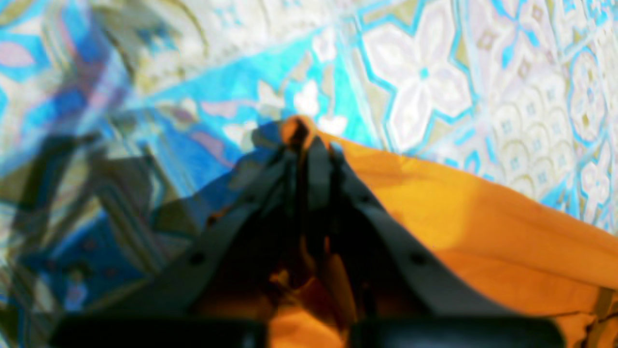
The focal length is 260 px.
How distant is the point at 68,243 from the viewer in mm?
94

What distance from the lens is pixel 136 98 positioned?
0.098m

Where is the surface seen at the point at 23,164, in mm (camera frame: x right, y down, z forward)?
(-98, -4, 87)

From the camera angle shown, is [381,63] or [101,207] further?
[381,63]

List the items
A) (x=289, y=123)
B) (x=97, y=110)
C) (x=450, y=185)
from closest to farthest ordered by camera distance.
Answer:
(x=97, y=110) → (x=289, y=123) → (x=450, y=185)

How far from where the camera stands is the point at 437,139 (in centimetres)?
16.1

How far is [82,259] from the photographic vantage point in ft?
0.315

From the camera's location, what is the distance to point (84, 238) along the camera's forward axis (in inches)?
3.76

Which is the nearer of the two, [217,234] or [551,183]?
[217,234]

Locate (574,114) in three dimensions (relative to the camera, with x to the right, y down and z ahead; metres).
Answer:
(0.222, -0.052, 0.220)

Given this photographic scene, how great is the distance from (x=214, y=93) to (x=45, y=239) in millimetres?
80

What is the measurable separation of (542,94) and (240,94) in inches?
8.94

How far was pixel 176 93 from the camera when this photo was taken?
103 mm

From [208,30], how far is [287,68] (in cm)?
3.5

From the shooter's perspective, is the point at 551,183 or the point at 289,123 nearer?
the point at 289,123

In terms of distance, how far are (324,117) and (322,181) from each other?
0.162 feet

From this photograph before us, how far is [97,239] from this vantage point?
9.7 cm

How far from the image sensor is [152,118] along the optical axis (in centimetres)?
10.1

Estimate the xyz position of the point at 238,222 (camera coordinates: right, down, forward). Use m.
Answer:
(-0.022, 0.013, 0.076)

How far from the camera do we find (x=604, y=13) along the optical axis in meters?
0.219

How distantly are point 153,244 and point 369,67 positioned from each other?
130 millimetres

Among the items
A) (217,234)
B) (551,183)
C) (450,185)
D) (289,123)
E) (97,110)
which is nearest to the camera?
(217,234)

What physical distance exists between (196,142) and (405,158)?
4.25 inches
